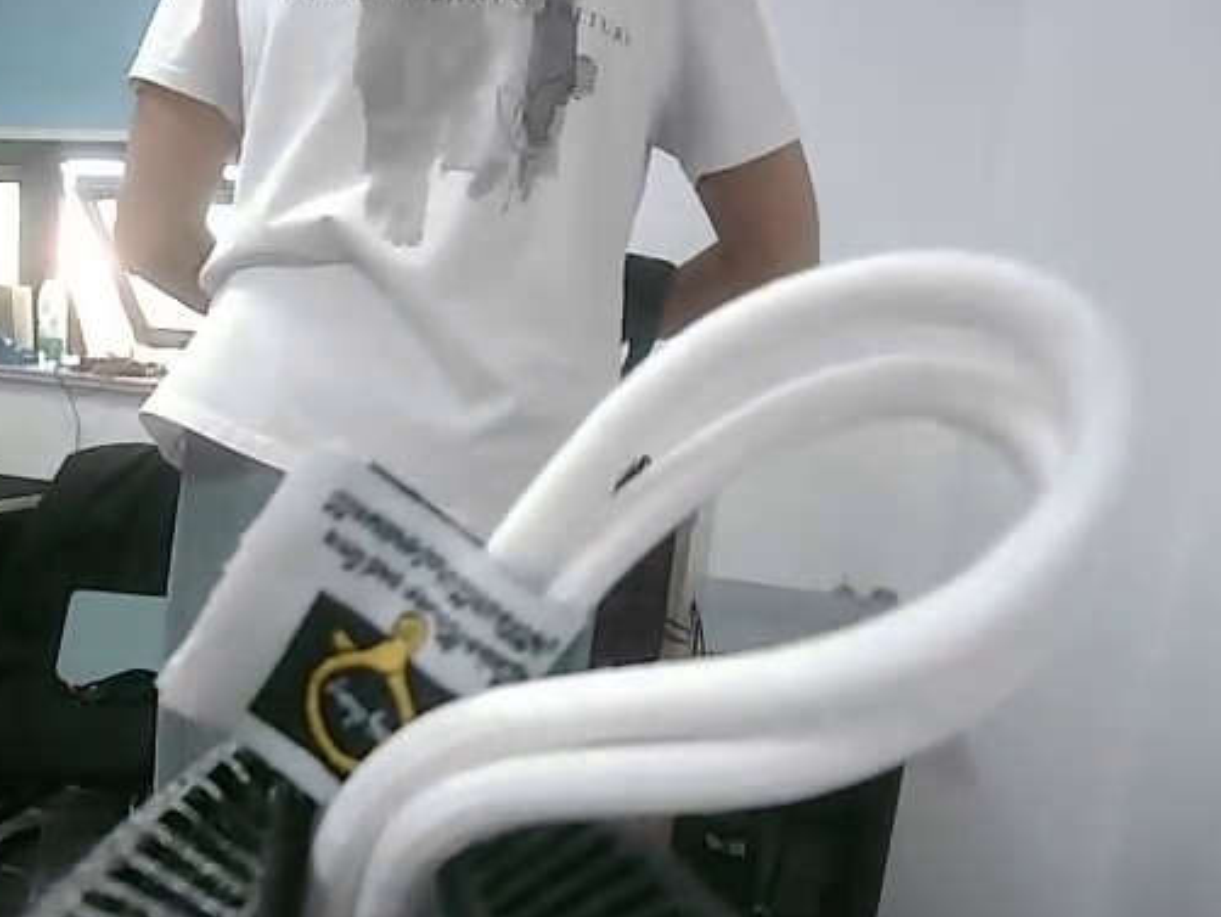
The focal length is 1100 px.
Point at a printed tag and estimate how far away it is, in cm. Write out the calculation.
Location: (358, 614)
Opposite edges: (282, 770), (452, 524)
Size in the image = sqrt((452 - 282)^2 + (770 - 524)^2) = 299 px
Physical size ≈ 2.9 cm
Distance = focal length * physical size / size in the image = 1100 * 2.9 / 299 = 10.7 cm
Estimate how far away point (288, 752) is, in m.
0.11
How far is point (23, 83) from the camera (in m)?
2.24
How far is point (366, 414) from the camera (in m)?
0.75
